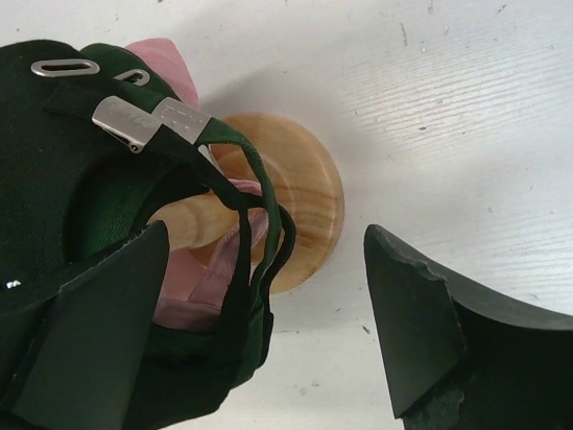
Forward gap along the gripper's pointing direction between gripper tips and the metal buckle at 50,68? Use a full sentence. The axial distance from the jaws to the metal buckle at 50,68 is 5 cm.
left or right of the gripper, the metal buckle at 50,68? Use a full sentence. The lateral correction needed for the metal buckle at 50,68 is to the left.
